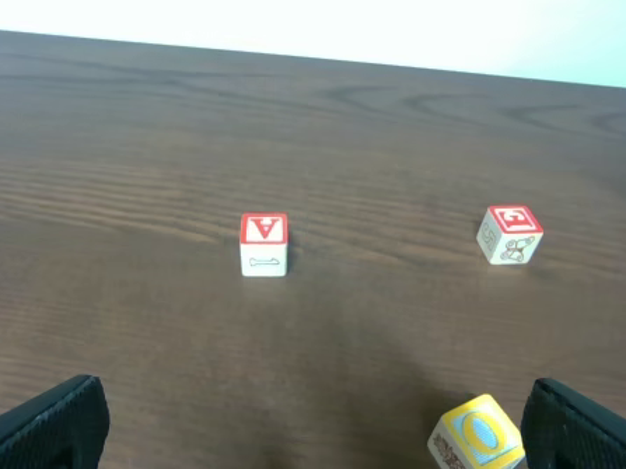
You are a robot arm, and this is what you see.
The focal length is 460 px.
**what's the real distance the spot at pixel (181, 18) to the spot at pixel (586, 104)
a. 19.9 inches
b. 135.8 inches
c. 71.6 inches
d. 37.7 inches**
a

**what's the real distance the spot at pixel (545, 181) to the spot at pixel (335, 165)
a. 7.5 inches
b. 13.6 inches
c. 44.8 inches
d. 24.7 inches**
a

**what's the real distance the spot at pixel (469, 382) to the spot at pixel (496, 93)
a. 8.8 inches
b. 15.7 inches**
b

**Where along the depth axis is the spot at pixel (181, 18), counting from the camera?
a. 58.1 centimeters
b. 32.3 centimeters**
a

